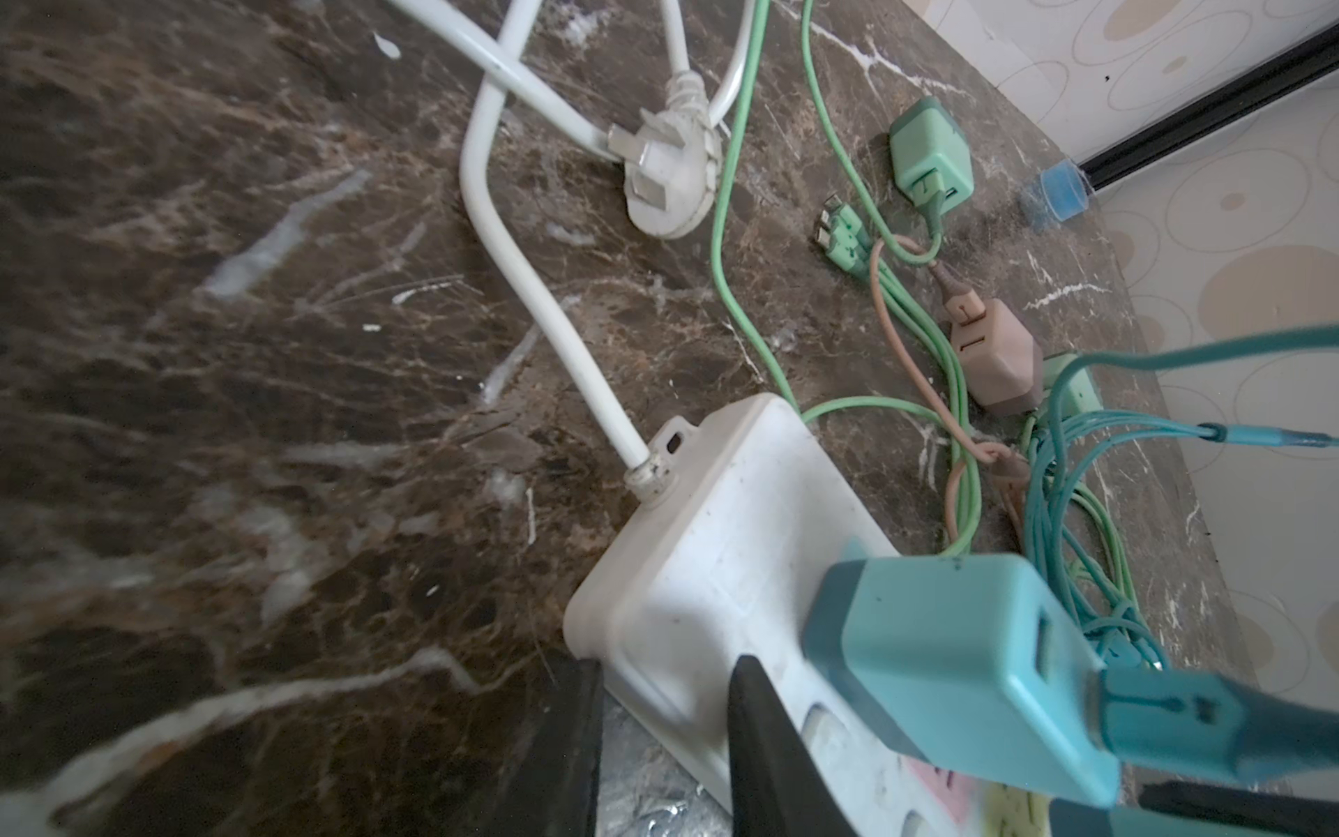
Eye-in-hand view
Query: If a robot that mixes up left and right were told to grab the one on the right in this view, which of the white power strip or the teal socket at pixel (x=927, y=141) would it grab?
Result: The white power strip.
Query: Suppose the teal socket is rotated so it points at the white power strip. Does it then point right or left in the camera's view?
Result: Left.
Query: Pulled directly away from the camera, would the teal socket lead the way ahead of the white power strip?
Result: Yes.
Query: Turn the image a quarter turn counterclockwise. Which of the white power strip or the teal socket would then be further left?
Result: The teal socket.
